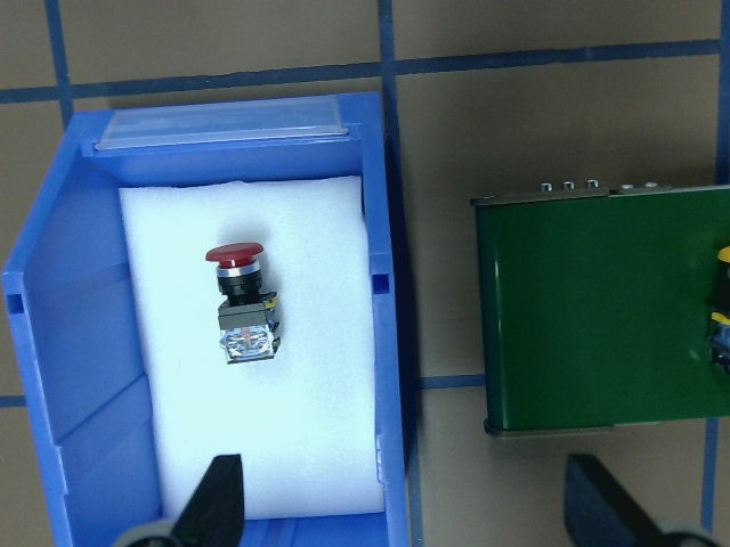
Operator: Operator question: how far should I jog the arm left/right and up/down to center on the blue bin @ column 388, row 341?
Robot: 0.1 inches left, 0.5 inches up.
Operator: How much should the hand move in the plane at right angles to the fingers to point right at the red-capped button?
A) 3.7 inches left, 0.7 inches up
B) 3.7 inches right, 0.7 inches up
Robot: A
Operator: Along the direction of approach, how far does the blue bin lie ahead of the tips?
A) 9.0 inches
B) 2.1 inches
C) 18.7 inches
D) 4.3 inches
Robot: D
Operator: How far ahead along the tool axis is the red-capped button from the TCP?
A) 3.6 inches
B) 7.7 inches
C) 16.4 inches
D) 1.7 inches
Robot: B
